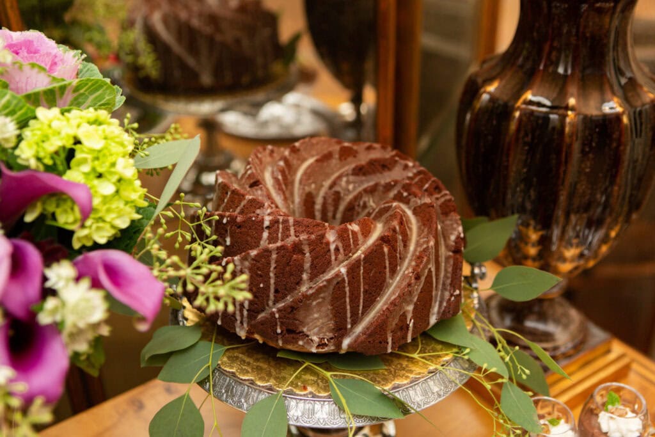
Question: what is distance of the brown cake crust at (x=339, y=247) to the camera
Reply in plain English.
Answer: Relative to the camera, the brown cake crust at (x=339, y=247) sits at a depth of 34.8 inches.

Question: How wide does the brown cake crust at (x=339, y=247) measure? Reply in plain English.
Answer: The estimated width of the brown cake crust at (x=339, y=247) is 9.7 inches.

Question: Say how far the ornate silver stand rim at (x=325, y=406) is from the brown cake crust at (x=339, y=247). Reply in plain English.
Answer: The direct distance between the ornate silver stand rim at (x=325, y=406) and the brown cake crust at (x=339, y=247) works out to 6.0 inches.

